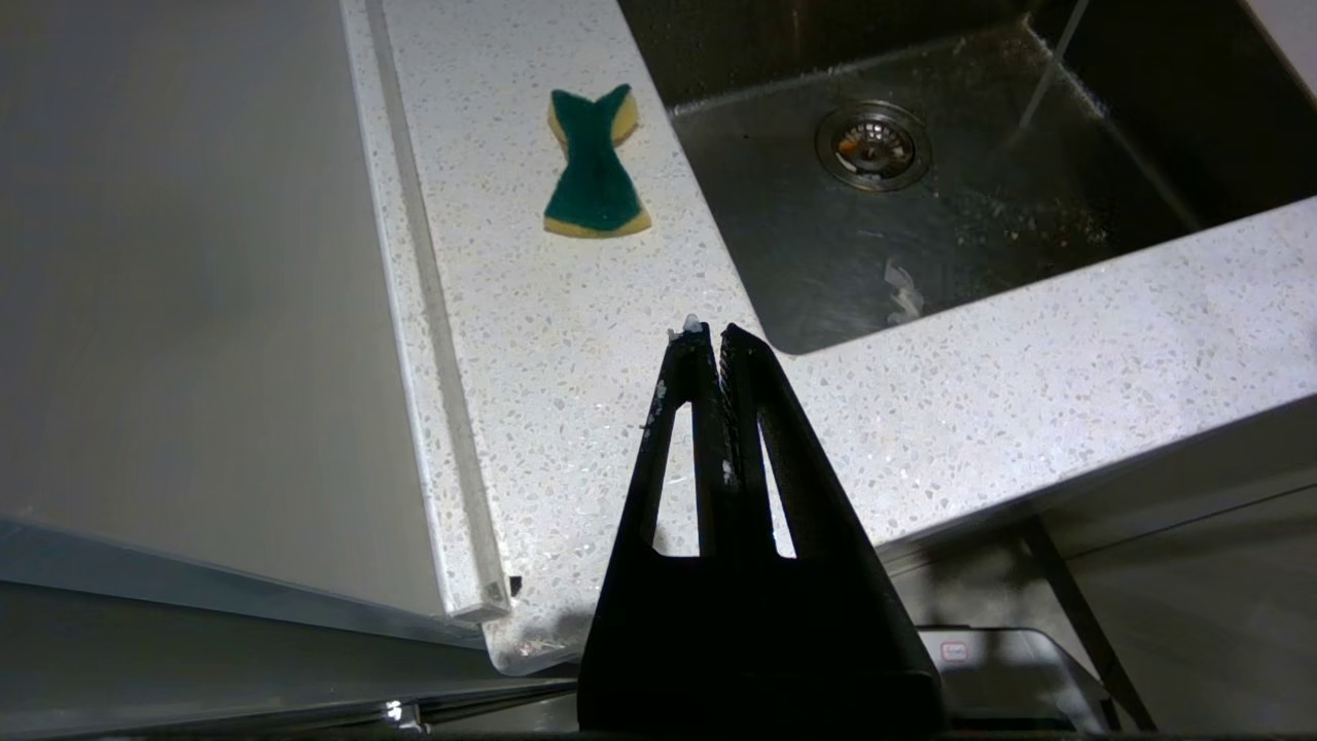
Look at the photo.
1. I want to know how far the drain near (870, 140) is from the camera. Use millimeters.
664
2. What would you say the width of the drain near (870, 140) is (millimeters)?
111
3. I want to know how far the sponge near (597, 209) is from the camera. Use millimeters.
361
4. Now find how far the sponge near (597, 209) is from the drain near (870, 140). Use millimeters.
415
